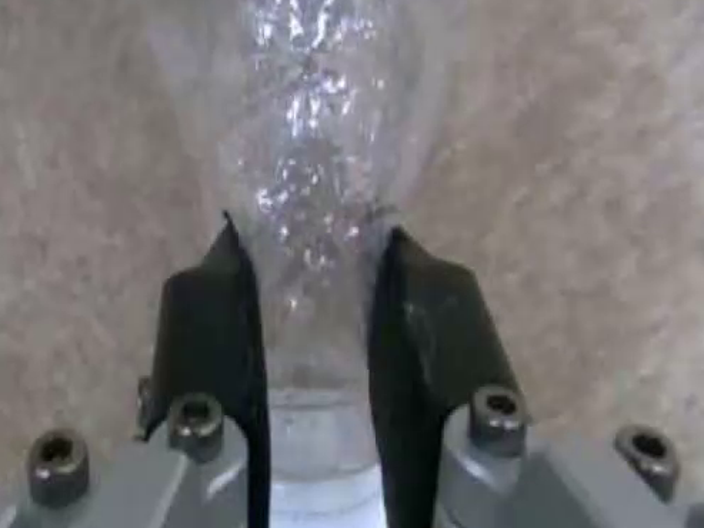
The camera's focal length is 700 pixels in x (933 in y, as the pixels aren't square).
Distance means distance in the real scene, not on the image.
Between point [106, 120] and point [630, 491], the distance is 0.11 m.
Seen from the camera, point [39, 220] lies at a depth of 0.13 m.
The camera sees point [619, 207] at a depth of 0.16 m.
